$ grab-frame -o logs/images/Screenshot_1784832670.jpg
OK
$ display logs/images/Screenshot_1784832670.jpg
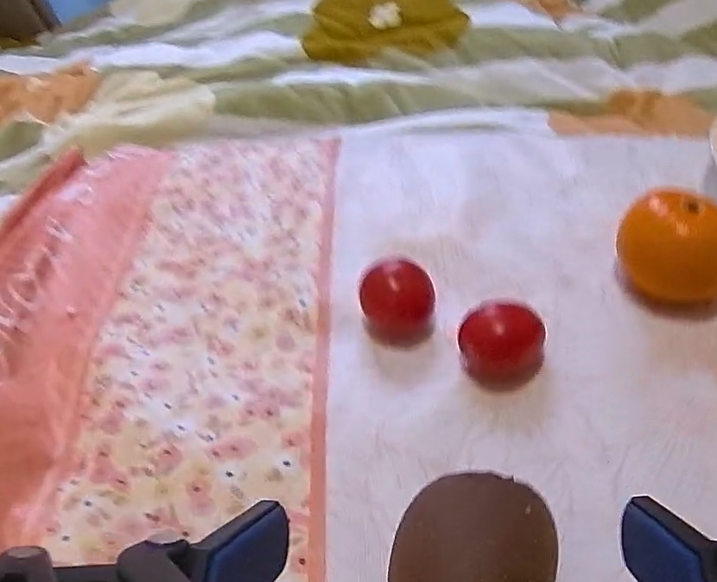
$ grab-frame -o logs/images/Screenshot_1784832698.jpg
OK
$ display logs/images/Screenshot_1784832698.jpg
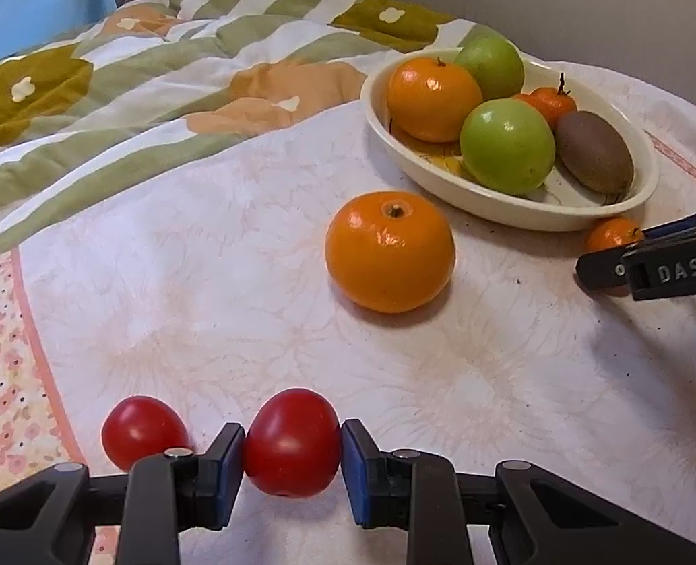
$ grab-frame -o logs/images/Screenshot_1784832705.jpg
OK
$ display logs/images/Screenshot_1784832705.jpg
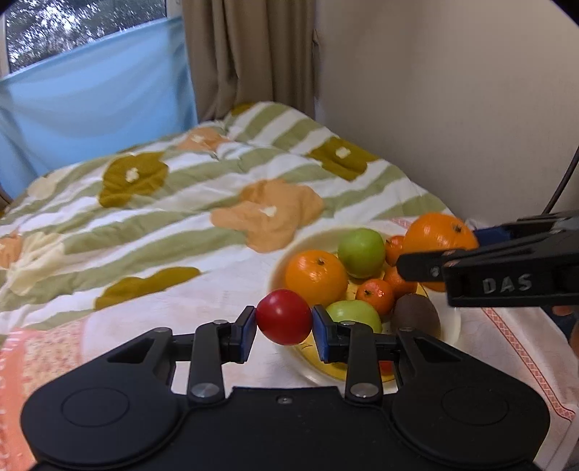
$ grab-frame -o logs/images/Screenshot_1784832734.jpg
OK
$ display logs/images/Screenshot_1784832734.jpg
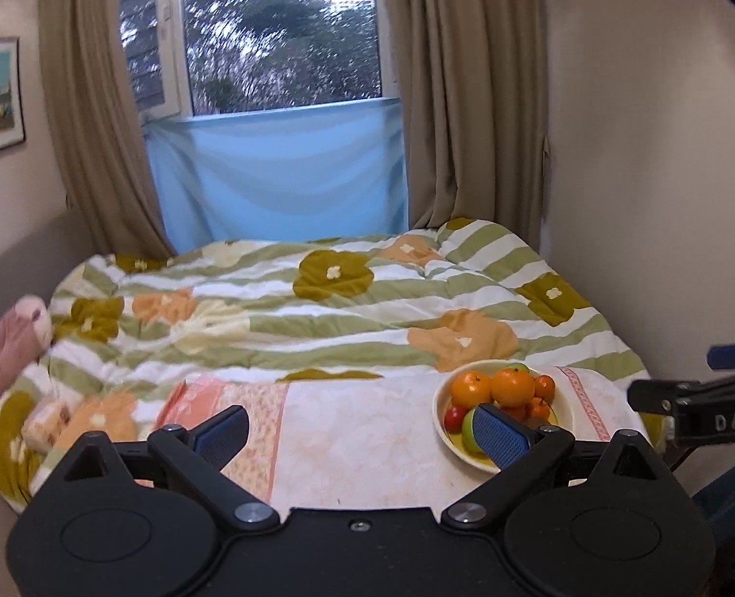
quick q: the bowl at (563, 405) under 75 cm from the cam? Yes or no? Yes.
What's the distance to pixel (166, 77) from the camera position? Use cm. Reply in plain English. From where the picture was taken, pixel (166, 77) is about 121.1 cm away.
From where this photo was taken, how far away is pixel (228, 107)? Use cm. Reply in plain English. In camera coordinates, pixel (228, 107) has a depth of 134.5 cm.
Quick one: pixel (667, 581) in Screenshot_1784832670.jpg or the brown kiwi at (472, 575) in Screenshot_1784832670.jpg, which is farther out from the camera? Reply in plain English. Seen from the camera, of the brown kiwi at (472, 575) in Screenshot_1784832670.jpg and pixel (667, 581) in Screenshot_1784832670.jpg the further one is the brown kiwi at (472, 575) in Screenshot_1784832670.jpg.
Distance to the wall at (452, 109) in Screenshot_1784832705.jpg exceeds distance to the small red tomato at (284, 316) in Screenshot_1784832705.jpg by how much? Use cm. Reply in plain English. The front-to-back separation from the small red tomato at (284, 316) in Screenshot_1784832705.jpg back to the wall at (452, 109) in Screenshot_1784832705.jpg is 53.7 cm.
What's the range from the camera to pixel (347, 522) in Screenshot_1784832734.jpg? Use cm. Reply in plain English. From where the picture was taken, pixel (347, 522) in Screenshot_1784832734.jpg is about 5.7 cm away.
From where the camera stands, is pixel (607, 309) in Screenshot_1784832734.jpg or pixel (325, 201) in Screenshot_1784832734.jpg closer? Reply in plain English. Between pixel (607, 309) in Screenshot_1784832734.jpg and pixel (325, 201) in Screenshot_1784832734.jpg, the one closer to the camera is pixel (607, 309) in Screenshot_1784832734.jpg.
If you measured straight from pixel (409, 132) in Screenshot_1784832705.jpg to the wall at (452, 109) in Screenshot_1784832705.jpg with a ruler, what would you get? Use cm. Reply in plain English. The distance from pixel (409, 132) in Screenshot_1784832705.jpg to the wall at (452, 109) in Screenshot_1784832705.jpg is 22.3 cm.
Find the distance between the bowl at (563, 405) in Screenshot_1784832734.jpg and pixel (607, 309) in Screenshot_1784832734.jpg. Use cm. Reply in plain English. The straight-line distance between the bowl at (563, 405) in Screenshot_1784832734.jpg and pixel (607, 309) in Screenshot_1784832734.jpg is 92.0 cm.
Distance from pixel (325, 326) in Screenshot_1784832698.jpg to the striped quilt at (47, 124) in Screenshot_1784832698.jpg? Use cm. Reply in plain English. The 3D distance between the striped quilt at (47, 124) in Screenshot_1784832698.jpg and pixel (325, 326) in Screenshot_1784832698.jpg comes to 66.5 cm.
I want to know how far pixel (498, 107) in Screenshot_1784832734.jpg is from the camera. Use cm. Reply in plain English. The camera's distance to pixel (498, 107) in Screenshot_1784832734.jpg comes out to 124.6 cm.
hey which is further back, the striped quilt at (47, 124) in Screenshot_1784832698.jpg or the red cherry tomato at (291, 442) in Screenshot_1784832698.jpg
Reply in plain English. Of the striped quilt at (47, 124) in Screenshot_1784832698.jpg and the red cherry tomato at (291, 442) in Screenshot_1784832698.jpg, the one sitting further away is the striped quilt.
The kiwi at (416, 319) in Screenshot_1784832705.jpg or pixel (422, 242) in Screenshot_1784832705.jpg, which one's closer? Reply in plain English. Between pixel (422, 242) in Screenshot_1784832705.jpg and the kiwi at (416, 319) in Screenshot_1784832705.jpg, the lens is nearest to pixel (422, 242) in Screenshot_1784832705.jpg.
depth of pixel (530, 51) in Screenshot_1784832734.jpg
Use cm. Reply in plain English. Pixel (530, 51) in Screenshot_1784832734.jpg lies at roughly 111.9 cm from the camera.
